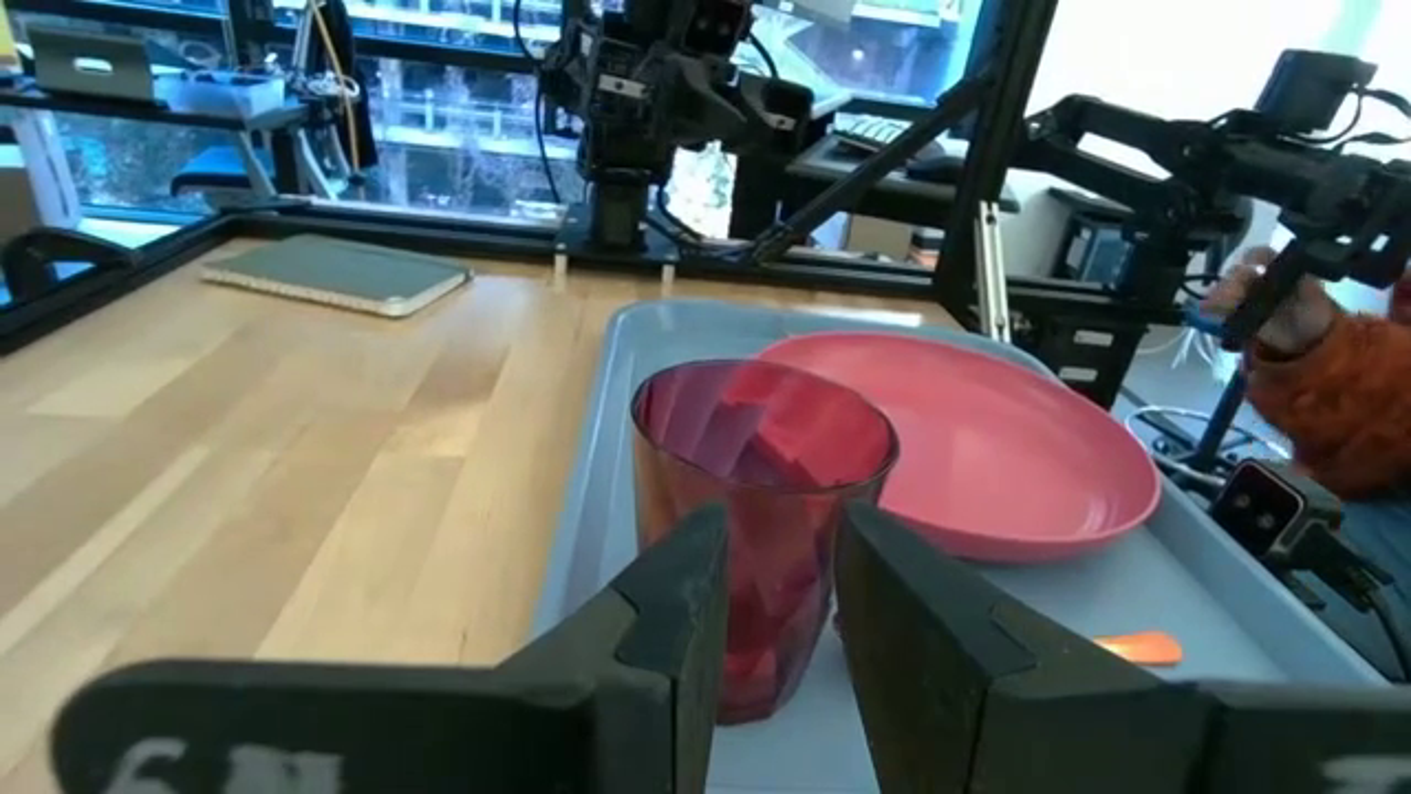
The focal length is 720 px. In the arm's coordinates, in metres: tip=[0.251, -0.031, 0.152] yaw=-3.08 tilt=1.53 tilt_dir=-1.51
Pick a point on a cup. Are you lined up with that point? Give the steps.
Cup: pixel (761, 440)
Going straight down, the gripper lands: below the picture
Offset right in the picture ~ 0.018 m
Offset up in the picture ~ 0.167 m
Picture right, in the arm's axes = (cos(yaw), sin(yaw)) = (cos(-3.08), sin(-3.08)) = (-0.998, -0.062)
Picture up, in the arm's axes = (-sin(yaw), cos(yaw)) = (0.062, -0.998)
Move = offset right * picture right + offset up * picture up = 0.018 * (-0.998, -0.062) + 0.167 * (0.062, -0.998) = (-0.008, -0.168) m
New position = tip + move = (0.251, -0.031) + (-0.008, -0.168) = (0.243, -0.199) m
Distance to move = sqrt((-0.008)**2 + (-0.168)**2) = 0.168 m
Lined up (within 0.02 m)? 0.168 >= 0.02, so no
